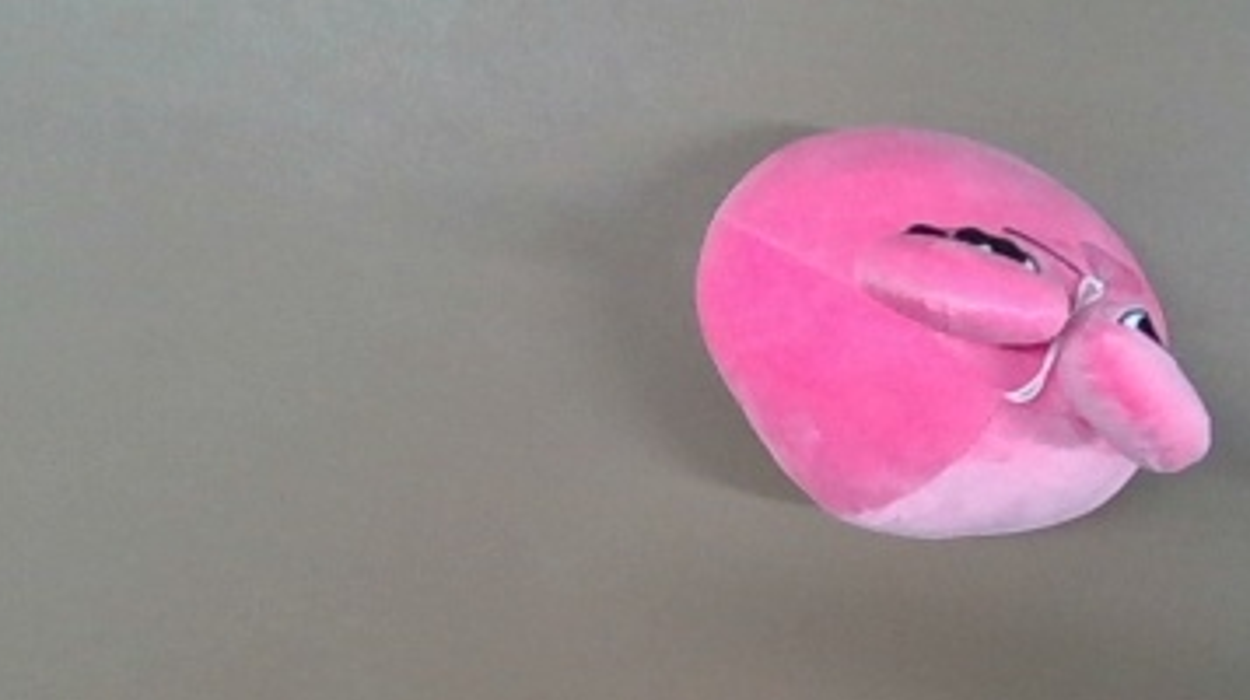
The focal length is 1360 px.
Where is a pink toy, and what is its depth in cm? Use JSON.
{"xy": [989, 393], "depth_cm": 45.2}
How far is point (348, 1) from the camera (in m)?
0.568
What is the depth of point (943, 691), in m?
0.619
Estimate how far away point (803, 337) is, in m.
0.480
